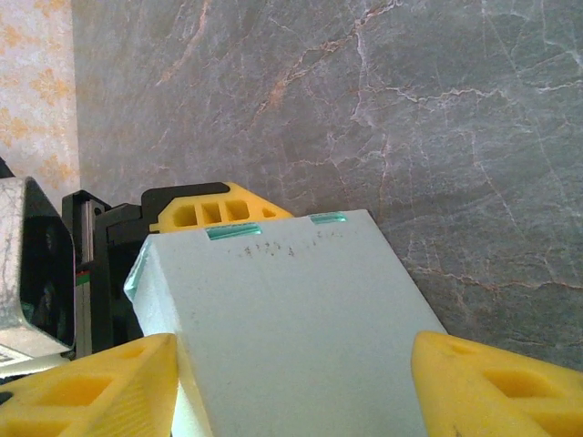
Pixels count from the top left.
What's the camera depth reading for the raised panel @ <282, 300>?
111 millimeters
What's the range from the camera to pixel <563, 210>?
111 millimeters
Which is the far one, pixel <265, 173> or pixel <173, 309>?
pixel <265, 173>
